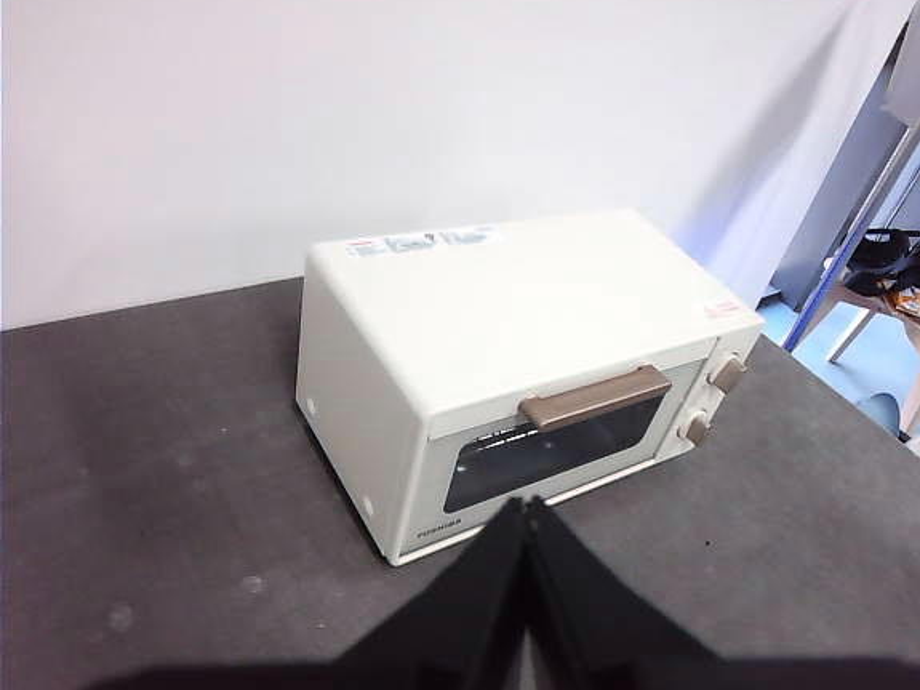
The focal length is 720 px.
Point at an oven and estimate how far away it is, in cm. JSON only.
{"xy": [514, 309], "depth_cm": 57.3}
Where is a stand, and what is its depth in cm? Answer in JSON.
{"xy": [885, 178], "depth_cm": 119.7}
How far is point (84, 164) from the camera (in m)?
0.651
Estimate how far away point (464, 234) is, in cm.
63.9
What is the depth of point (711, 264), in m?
1.520
